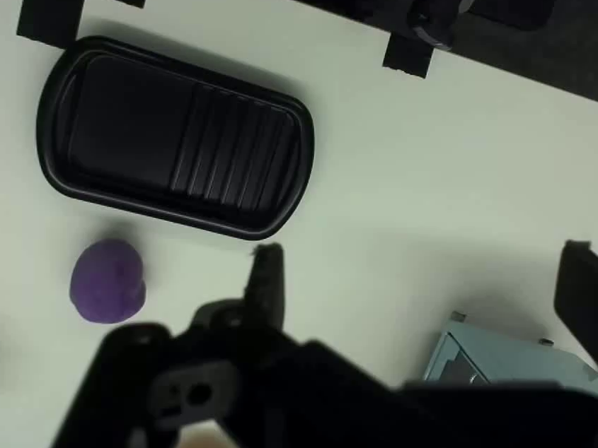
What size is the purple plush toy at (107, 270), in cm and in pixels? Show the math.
Actual span ~ 7.9 cm
Opposite edges: (107, 239), (107, 323)
Span in pixels = 323 - 239 = 84 px
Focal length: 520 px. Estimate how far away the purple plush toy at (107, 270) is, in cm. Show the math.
Depth = focal length * actual span / span in pixels = 520 * 7.9 / 84 = 48.9 cm
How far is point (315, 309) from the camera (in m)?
0.596
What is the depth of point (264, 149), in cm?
52.9
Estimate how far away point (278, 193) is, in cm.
53.4
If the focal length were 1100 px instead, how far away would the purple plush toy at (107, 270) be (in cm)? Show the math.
Depth = focal length * actual span / span in pixels = 1100 * 7.9 / 84 = 103.5 cm
